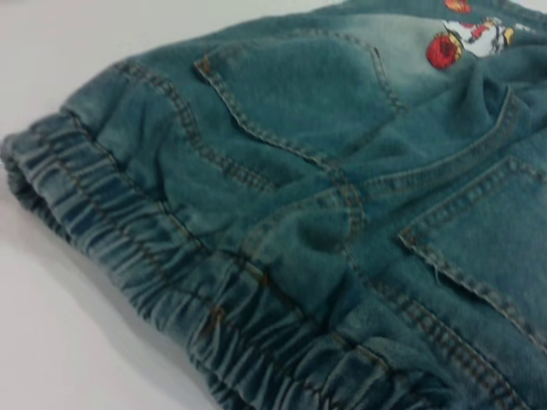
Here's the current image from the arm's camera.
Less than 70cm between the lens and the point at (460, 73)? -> Yes.
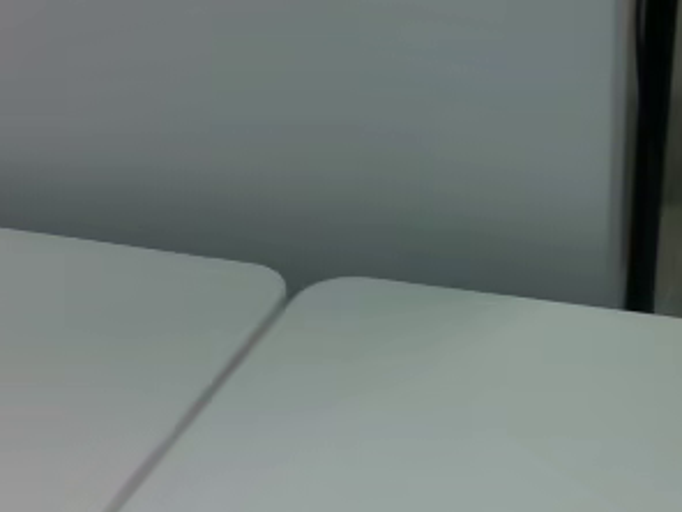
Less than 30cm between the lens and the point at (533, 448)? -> No.
